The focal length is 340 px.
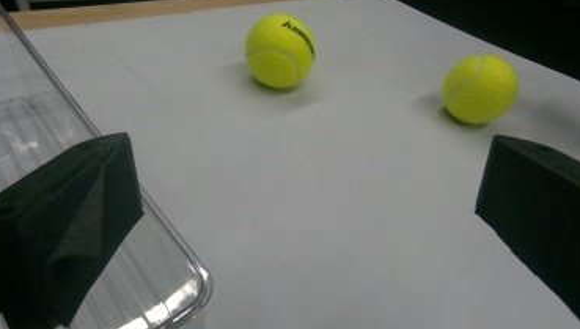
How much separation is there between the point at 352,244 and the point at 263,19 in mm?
210

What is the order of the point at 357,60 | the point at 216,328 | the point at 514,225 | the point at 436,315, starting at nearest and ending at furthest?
the point at 514,225 < the point at 216,328 < the point at 436,315 < the point at 357,60

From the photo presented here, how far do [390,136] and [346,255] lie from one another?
14.3 cm

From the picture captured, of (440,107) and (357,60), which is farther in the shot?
(357,60)

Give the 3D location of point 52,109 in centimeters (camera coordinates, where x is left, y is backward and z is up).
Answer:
(17.8, -25.6, 4.1)

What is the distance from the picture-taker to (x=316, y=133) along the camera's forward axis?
29.5cm

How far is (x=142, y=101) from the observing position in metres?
0.287

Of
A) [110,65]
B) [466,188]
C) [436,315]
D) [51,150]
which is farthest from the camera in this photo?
[110,65]

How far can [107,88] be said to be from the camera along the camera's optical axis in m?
0.291

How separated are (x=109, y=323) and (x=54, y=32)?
0.321 m

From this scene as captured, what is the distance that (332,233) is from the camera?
218mm

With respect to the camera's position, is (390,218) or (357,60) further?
(357,60)

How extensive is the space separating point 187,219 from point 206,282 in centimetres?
11.0

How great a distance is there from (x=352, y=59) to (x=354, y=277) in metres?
0.301

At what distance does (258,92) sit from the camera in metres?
0.327

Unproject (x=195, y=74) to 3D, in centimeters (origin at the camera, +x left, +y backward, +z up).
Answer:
(9.1, -33.2, 8.7)

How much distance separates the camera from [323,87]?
355mm

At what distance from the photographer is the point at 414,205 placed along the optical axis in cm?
25.0

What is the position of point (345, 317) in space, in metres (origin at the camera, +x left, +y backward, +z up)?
(-0.029, -0.178, -0.080)

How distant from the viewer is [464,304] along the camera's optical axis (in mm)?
195

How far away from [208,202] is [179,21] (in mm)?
291

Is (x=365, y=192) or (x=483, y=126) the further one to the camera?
(x=483, y=126)

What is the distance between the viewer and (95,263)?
0.224 ft
